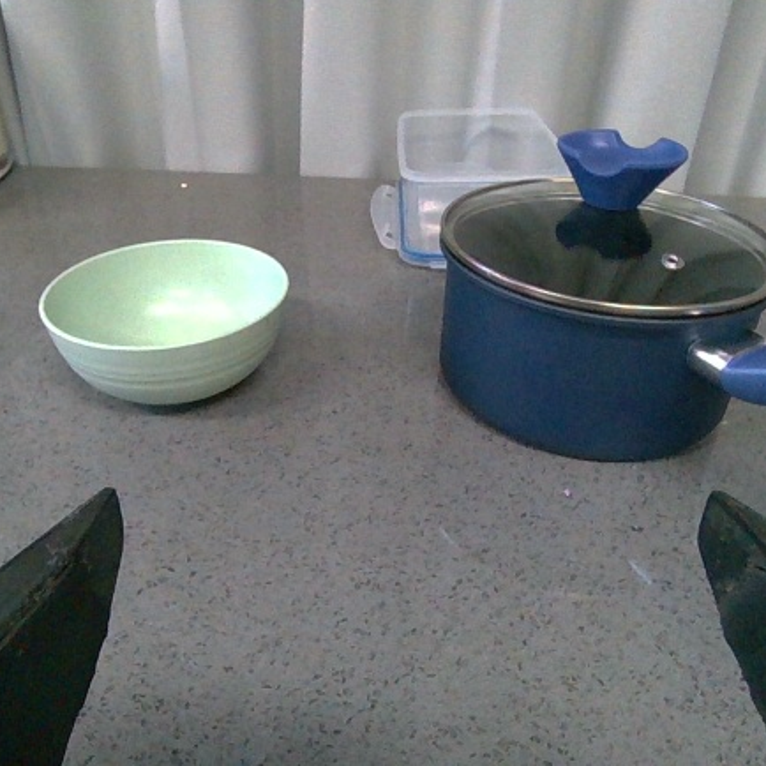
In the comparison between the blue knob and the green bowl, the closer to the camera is the blue knob.
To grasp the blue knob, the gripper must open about 0.047 metres.
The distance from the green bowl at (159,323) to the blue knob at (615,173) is 0.275 metres.
